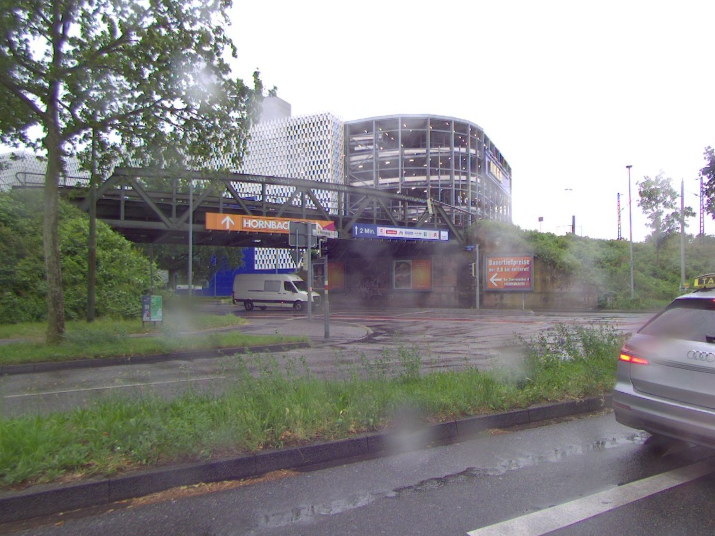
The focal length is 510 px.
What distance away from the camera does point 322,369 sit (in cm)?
1651

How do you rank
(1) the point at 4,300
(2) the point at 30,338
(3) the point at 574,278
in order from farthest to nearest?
(3) the point at 574,278
(1) the point at 4,300
(2) the point at 30,338

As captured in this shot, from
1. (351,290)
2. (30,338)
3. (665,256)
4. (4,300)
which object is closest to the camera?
(30,338)

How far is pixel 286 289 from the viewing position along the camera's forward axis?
35931mm

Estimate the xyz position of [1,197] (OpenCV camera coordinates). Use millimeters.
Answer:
(-17679, -3329, 25522)

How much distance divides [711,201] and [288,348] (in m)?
58.8

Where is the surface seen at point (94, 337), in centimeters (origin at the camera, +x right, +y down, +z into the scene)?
(-596, 153, 1158)

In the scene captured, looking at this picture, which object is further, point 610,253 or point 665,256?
point 665,256

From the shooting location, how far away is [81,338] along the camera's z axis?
38.7ft

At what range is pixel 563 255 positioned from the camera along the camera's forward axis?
39.7 metres

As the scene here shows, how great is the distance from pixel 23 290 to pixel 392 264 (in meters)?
29.0

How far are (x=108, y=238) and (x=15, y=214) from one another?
4.43 m

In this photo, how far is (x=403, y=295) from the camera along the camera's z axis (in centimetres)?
4420

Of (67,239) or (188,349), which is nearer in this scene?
(188,349)

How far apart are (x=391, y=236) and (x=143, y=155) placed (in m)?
25.3

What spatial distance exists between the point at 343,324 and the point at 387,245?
27218 millimetres

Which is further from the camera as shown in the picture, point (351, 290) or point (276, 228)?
point (351, 290)

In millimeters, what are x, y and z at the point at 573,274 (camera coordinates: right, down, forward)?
(16525, 517, 38359)

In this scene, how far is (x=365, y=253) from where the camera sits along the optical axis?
46.0 meters

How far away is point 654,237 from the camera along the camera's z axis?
1843 inches

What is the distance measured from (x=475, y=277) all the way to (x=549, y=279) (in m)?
8.74

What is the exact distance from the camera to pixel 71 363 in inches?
407

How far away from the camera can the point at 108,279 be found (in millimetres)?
23100
